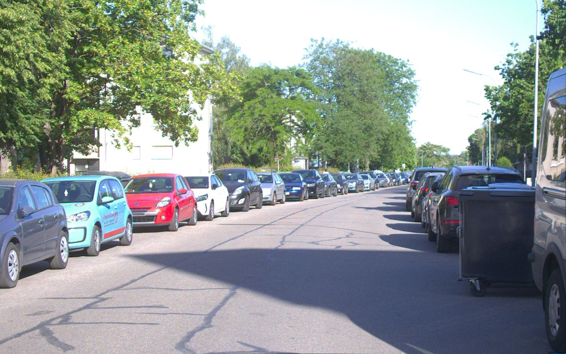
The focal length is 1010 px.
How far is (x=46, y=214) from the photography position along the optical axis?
15.0m

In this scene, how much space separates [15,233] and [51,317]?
3083 mm

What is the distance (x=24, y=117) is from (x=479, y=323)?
30168 millimetres

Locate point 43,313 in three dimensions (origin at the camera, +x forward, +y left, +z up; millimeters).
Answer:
(11038, 2593, -1522)

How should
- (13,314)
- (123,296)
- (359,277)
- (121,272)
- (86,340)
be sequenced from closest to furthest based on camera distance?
(86,340) → (13,314) → (123,296) → (359,277) → (121,272)

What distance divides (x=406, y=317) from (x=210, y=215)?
65.3 ft

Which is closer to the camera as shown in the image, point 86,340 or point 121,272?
point 86,340

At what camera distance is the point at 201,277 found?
1451cm

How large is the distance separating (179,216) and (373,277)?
1131 cm

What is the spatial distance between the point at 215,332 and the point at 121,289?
410 cm

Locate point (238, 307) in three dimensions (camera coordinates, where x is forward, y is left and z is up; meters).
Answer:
(11.29, 0.47, -1.49)

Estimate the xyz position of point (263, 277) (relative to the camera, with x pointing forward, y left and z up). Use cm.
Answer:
(1436, 25, -146)

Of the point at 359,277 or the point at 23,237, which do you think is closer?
the point at 23,237

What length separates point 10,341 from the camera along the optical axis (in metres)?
9.27

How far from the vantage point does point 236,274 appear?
1490 cm

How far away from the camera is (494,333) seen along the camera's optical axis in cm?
974

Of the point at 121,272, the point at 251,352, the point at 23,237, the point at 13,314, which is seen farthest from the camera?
the point at 121,272

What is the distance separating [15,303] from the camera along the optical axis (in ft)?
39.5

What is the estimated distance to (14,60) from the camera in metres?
33.8

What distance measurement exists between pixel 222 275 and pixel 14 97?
880 inches

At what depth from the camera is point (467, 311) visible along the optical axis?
11.2 meters

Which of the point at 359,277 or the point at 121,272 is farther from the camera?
the point at 121,272

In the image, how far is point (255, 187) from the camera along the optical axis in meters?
37.4
